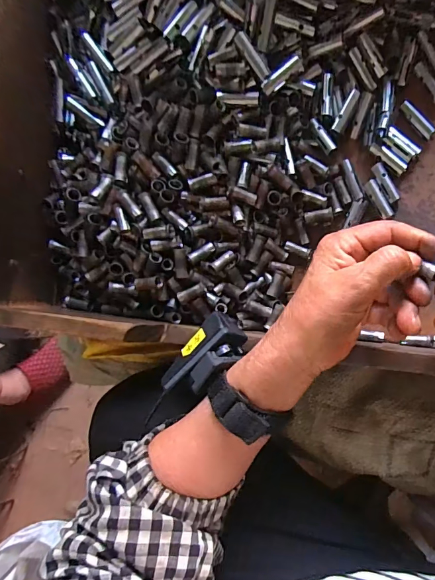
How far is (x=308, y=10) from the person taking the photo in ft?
1.09

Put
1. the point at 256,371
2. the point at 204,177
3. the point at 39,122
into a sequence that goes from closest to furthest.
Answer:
1. the point at 256,371
2. the point at 204,177
3. the point at 39,122

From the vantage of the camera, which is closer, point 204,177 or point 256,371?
point 256,371

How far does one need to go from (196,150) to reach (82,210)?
0.369 feet

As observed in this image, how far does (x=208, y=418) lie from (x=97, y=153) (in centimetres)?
25.4

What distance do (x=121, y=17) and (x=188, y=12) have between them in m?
0.06

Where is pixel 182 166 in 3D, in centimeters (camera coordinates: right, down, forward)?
(-2.0, -10.1, 35.3)

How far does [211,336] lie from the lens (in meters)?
0.29

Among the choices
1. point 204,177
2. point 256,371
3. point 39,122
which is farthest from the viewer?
point 39,122

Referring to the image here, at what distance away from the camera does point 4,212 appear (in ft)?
1.23

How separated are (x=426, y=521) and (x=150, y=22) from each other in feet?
2.11

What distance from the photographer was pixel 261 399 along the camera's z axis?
10.28 inches

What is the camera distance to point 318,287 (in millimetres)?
237

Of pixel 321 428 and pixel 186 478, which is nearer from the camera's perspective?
pixel 186 478

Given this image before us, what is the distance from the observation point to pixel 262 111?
13.70 inches

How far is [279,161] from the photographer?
1.148 feet

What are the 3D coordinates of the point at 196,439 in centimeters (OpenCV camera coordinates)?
(-0.9, 11.0, 27.5)

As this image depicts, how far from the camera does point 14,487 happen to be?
3.588 ft

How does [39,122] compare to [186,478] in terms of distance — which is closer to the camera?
[186,478]

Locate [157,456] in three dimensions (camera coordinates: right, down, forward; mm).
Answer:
(-38, 126, 289)

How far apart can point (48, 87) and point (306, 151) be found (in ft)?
0.79

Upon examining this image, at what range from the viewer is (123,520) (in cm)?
27.0

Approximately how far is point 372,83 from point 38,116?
0.30 metres
